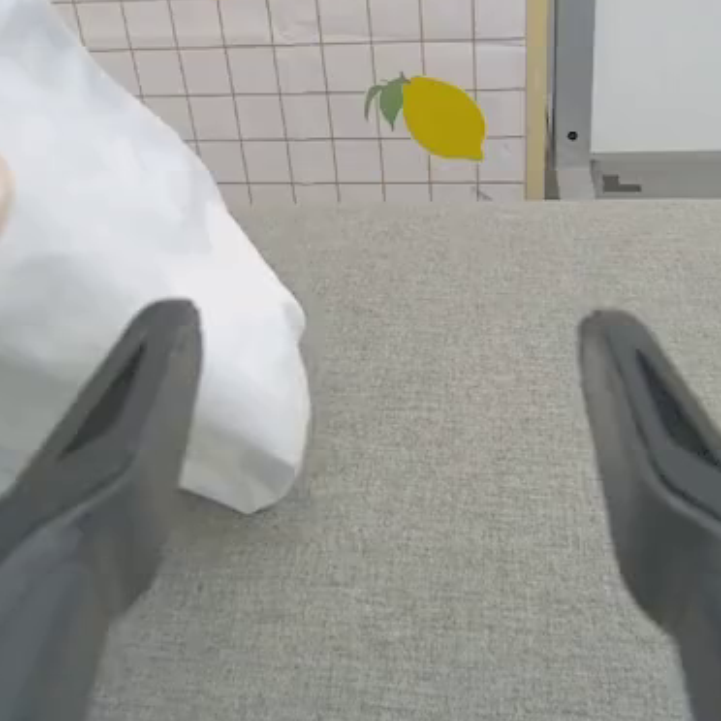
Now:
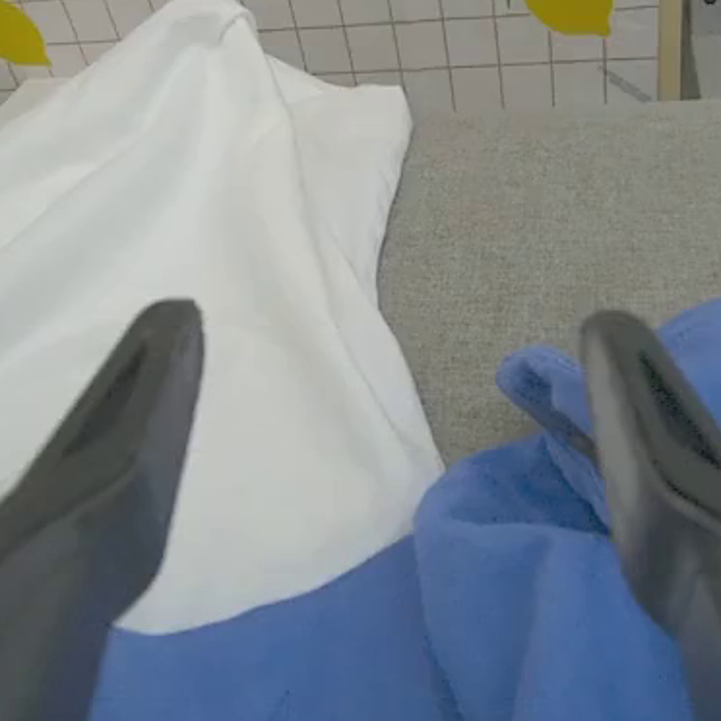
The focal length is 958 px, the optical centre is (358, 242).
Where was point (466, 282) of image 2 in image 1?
[339, 328]
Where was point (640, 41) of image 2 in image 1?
[509, 167]
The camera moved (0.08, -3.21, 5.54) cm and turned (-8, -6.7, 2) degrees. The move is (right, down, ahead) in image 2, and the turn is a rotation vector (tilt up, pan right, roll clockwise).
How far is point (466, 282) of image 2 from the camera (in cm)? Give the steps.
In image 1: (339, 328)
Lens distortion: small
Without the rotation = (339, 328) rotated by (8, 6.7, -2) degrees = (452, 193)
Disparity in y = 193 − 282 = -89 px
Pixels from centre = 193 − 242 = -49 px
Depth = (focal length × move down − pixels from centre × move ahead) / disparity = (958 × (-3.21) − (-49) × 5.54) / (-89) = (-3075.18 − (-271.46)) / (-89) = -2803.72 / (-89) = 31.5 cm
